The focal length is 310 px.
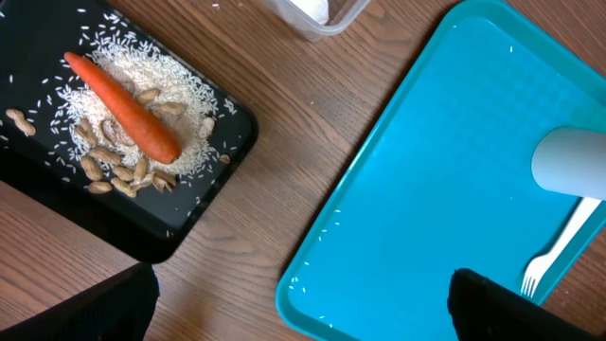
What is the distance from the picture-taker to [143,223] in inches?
12.92

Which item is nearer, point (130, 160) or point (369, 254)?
point (130, 160)

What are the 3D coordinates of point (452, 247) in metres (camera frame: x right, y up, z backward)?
(0.176, -0.091, -0.365)

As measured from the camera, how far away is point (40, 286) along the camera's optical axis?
338 millimetres

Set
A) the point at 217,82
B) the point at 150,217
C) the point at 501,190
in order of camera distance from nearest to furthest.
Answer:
the point at 217,82 < the point at 150,217 < the point at 501,190

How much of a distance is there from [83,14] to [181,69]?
0.097 metres

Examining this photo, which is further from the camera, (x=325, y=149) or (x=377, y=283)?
(x=377, y=283)

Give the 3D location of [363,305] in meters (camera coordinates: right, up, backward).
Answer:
(0.071, -0.163, -0.372)

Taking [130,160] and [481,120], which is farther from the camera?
[481,120]

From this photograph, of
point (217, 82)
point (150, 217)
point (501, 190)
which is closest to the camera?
point (217, 82)

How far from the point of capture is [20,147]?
0.301 m

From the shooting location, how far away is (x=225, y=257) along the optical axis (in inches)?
13.70

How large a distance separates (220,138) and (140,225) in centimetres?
12.9

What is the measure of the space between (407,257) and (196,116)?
28.3 cm

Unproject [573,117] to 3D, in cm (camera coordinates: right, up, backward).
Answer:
(30.3, 6.1, -34.3)

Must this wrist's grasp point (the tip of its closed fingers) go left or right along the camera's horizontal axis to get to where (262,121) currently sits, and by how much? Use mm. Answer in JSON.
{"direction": "left", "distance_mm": 42}

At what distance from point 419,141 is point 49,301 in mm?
450

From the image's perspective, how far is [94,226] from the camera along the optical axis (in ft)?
0.990

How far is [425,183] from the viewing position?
1.133ft

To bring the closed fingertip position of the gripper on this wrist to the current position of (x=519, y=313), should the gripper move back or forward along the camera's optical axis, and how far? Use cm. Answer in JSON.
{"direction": "back", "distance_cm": 2.9}

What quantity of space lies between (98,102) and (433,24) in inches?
13.45

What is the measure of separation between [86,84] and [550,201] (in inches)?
20.53

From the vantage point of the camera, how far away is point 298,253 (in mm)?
343

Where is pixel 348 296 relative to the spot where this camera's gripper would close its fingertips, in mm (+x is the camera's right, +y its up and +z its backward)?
(54, -117, -273)

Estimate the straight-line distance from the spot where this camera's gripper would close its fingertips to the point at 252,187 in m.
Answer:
0.245

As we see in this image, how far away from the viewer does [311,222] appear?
0.347 m

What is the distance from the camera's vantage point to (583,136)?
31.6cm
